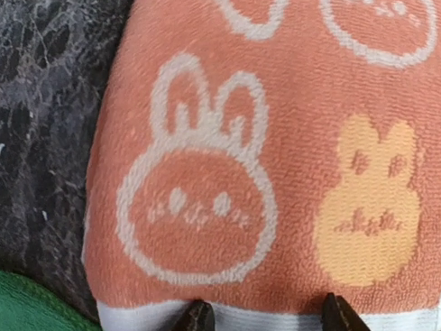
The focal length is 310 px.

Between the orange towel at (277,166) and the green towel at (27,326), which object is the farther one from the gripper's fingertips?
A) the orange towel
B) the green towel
B) the green towel
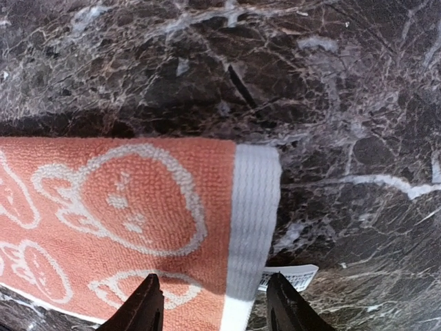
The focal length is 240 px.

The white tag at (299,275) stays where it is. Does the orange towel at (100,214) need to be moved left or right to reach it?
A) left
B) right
B) right
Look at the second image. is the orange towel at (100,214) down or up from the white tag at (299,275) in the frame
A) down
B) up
B) up
